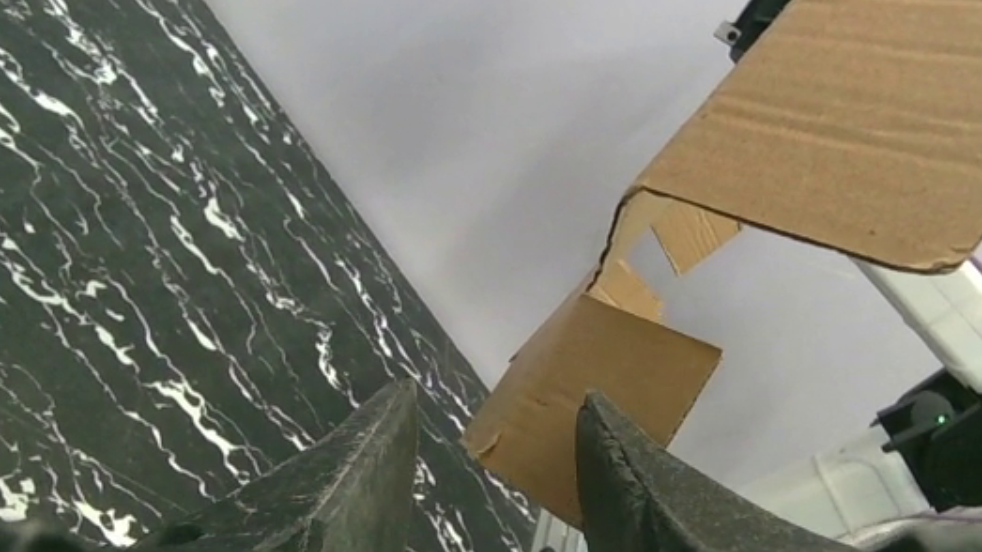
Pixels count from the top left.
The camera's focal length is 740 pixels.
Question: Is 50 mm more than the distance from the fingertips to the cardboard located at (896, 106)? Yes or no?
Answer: no

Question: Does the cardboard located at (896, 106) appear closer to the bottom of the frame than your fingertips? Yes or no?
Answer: no

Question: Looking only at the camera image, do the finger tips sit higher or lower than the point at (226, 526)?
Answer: higher

